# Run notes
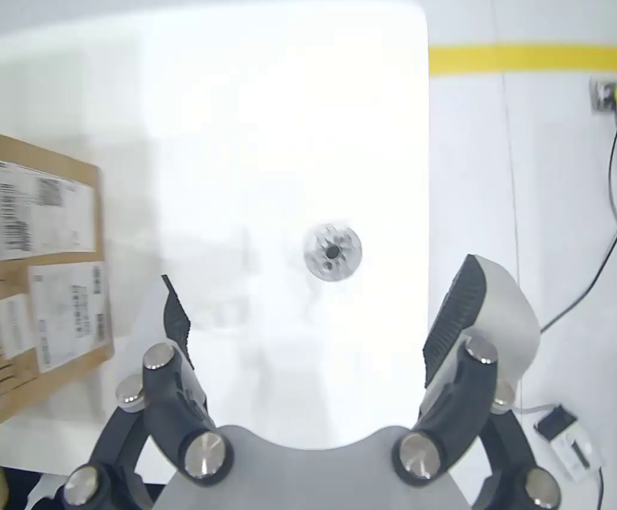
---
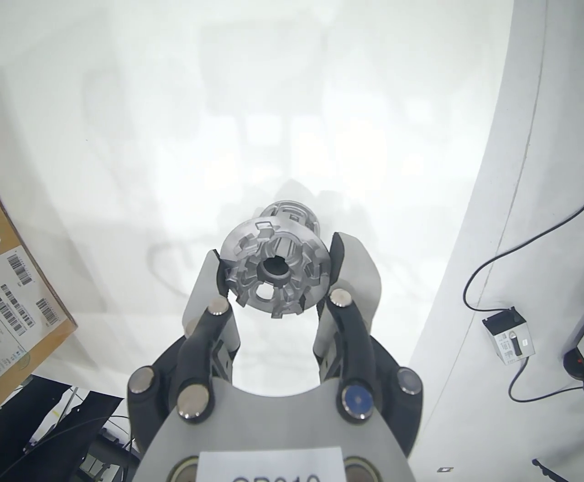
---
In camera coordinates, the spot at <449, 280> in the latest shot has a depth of 0.77 metres.
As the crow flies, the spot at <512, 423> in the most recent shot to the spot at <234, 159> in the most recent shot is 1.95 metres.
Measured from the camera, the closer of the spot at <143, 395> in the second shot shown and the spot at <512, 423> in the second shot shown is the spot at <143, 395> in the second shot shown.
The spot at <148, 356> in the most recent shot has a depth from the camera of 0.27 metres.
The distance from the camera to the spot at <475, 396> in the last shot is 1.00 metres.
